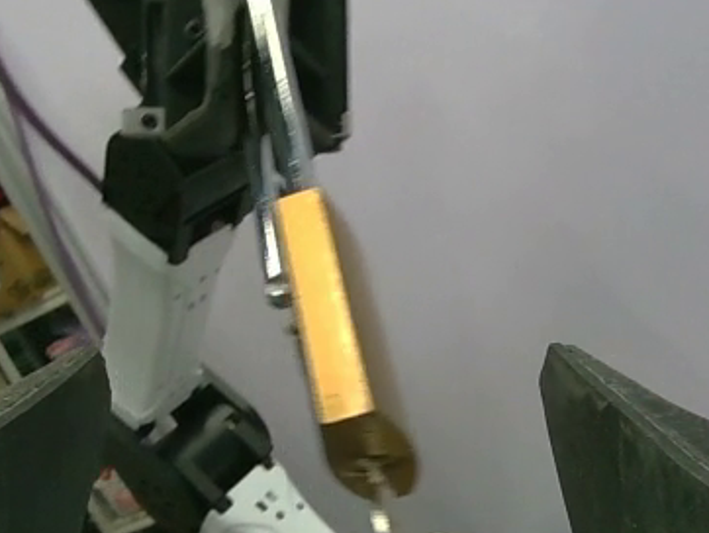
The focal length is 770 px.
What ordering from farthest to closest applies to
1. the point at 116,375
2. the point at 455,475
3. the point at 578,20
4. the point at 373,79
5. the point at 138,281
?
1. the point at 455,475
2. the point at 373,79
3. the point at 578,20
4. the point at 116,375
5. the point at 138,281

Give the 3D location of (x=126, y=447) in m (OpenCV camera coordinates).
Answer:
(-0.157, 0.124, 0.527)

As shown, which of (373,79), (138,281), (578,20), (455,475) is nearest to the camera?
(138,281)

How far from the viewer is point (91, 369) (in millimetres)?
140

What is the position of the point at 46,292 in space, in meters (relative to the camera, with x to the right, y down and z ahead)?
(-0.929, 0.079, 2.309)

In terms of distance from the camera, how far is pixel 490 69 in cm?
67.1

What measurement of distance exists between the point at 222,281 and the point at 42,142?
0.723 ft

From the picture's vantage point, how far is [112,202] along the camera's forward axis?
41.3 cm

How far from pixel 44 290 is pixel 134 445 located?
6.410 feet

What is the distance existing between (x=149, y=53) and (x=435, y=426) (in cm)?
58.3

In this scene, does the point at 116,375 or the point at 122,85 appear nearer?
the point at 116,375

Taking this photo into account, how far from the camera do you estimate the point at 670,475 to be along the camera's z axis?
90mm

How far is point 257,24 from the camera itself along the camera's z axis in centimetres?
19.3

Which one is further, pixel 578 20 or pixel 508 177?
pixel 508 177

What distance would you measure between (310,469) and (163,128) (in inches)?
24.58

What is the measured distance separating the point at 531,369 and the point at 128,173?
0.48 meters

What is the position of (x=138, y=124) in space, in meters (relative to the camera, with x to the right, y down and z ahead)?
(-0.078, -0.051, 0.276)

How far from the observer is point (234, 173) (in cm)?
40.4

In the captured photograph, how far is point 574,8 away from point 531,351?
31.6 centimetres

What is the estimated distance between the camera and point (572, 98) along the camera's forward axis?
66.7 centimetres

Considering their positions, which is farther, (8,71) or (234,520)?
(8,71)

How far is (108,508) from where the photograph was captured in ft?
8.23

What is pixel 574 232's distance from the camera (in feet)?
2.30
